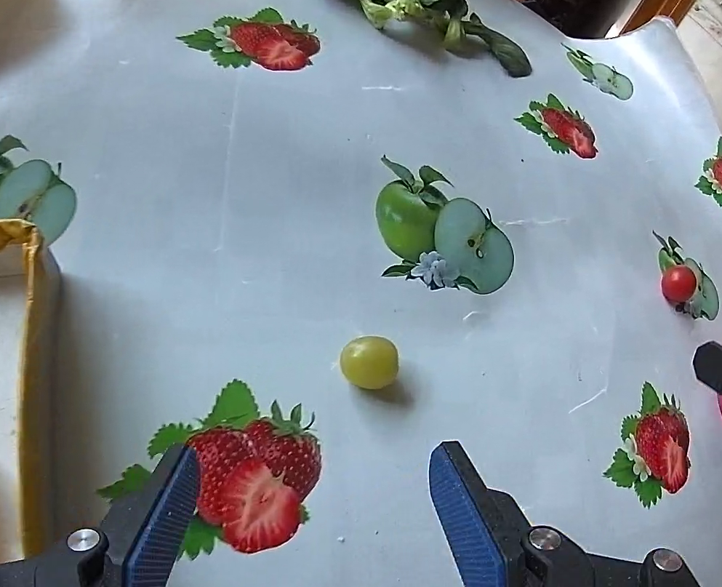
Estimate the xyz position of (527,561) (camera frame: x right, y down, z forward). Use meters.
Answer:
(0.033, 0.049, 0.069)

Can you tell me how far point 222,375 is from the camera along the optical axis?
0.189 m

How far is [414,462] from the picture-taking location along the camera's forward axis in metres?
0.193

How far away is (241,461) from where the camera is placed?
6.83 inches

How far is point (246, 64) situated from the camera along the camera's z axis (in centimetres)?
25.1

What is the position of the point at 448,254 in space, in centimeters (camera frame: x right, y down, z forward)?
(5.0, -2.2, 25.1)

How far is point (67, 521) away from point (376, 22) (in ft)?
1.220

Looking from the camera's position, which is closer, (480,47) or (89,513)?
(89,513)

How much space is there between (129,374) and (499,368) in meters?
0.184

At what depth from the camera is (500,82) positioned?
1.122 feet

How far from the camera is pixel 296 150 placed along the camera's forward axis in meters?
0.242

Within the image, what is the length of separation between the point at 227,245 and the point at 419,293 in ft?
0.336

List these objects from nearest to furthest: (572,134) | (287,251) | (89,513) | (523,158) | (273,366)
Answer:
(89,513)
(273,366)
(287,251)
(523,158)
(572,134)

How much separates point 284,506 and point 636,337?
252mm

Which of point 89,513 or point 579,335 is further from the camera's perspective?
point 579,335

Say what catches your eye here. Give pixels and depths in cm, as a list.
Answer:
- loose green grape (369, 361): 19.4 cm
- red cherry tomato (680, 283): 28.5 cm
- shallow box (31, 366): 13.3 cm

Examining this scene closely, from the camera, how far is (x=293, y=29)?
0.278m

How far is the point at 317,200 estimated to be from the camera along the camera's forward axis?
23.7cm
